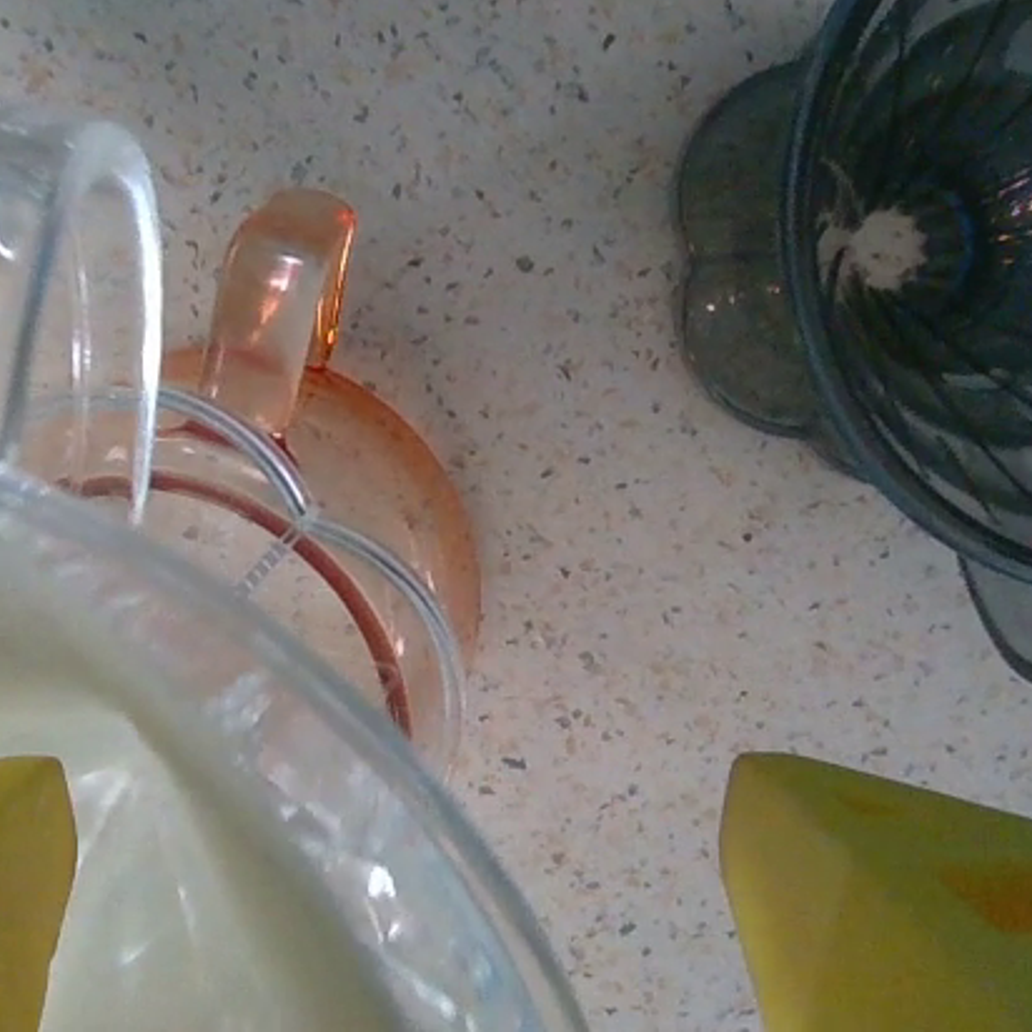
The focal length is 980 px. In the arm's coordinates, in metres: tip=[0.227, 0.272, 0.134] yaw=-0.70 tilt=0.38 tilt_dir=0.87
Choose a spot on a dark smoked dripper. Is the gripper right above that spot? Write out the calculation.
Dark smoked dripper: pixel (1005, 231)
Going straight down, the gripper lands at: (393, 554)
Error right in the picture ≈ 0.121 m
Error up in the picture ≈ 0.066 m
Picture right, in the arm's axes = (cos(yaw), sin(yaw)) = (cos(-0.70), sin(-0.70)) = (0.765, -0.644)
Picture up, in the arm's axes = (-sin(yaw), cos(yaw)) = (0.644, 0.765)
Move = error right * picture right + error up * picture up = 0.121 * (0.765, -0.644) + 0.066 * (0.644, 0.765) = (0.135, -0.027) m
Goal = tip + move = (0.227, 0.272) + (0.135, -0.027) = (0.362, 0.245) m
Length of the move = sqrt(0.135^2 + (-0.027)^2) = 0.138 m
Lined up (within 0.02 m)? 0.138 >= 0.02, so no
